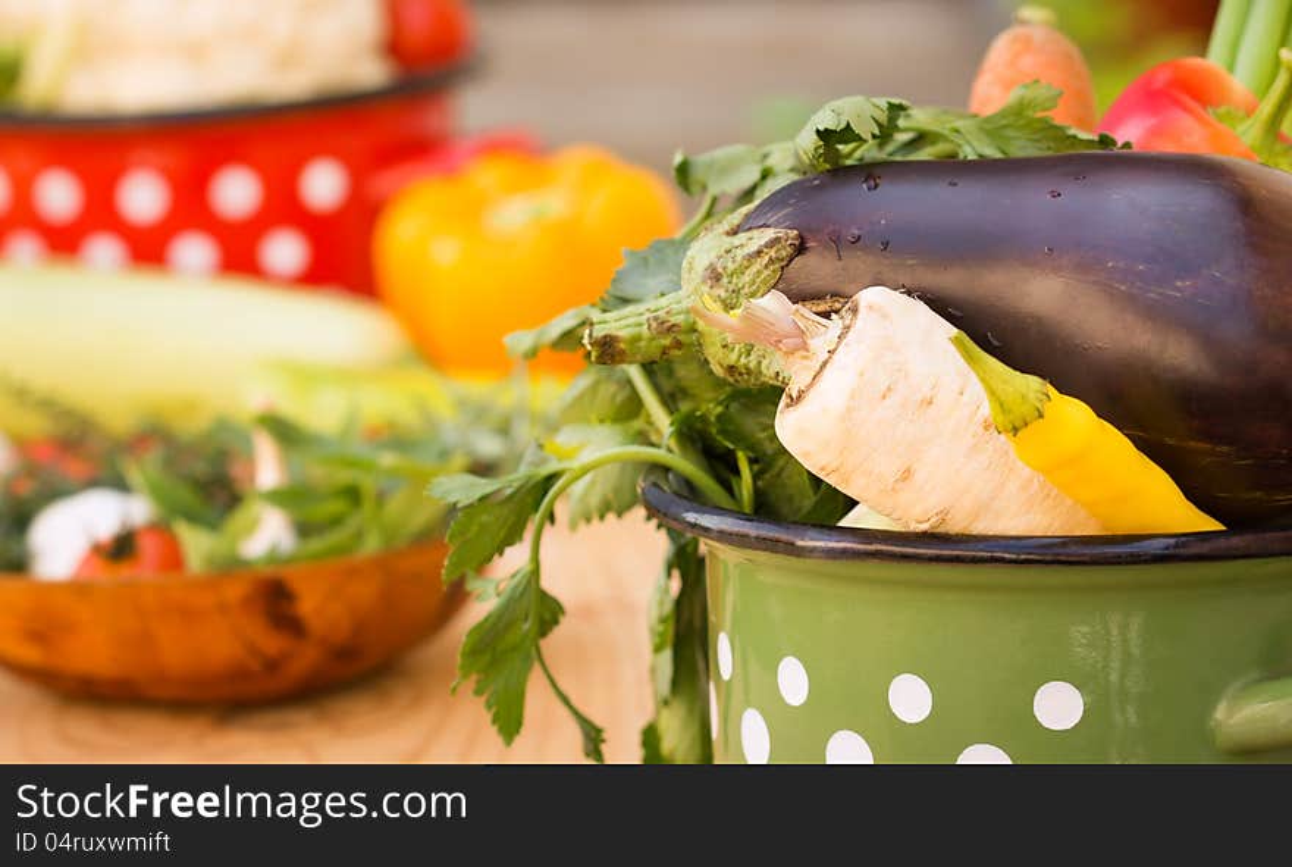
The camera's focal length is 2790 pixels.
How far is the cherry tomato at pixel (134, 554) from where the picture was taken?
The cherry tomato at pixel (134, 554) sits about 91.0 cm away.

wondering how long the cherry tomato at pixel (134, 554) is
That's around 3.4 cm.

